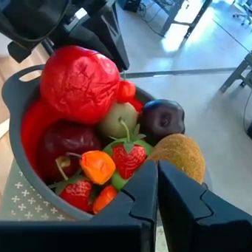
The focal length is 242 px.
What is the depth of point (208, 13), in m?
4.905
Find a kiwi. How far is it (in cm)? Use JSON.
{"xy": [179, 154], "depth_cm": 21.6}
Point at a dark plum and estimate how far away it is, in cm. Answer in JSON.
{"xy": [162, 117], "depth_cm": 27.1}
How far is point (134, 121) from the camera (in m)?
0.283
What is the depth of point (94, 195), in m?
0.235
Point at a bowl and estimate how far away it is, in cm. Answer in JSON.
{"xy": [15, 111], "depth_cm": 21.7}
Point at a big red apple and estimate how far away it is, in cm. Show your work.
Position in the image: (80, 83)
Endpoints: (41, 75), (116, 94)
Span in pixels = √((116 − 41)² + (94 − 75)²) = 77 px
Actual span ≈ 7.6 cm
Depth = focal length × actual span ÷ span in pixels = 242 × 7.6 ÷ 77 = 23.9 cm
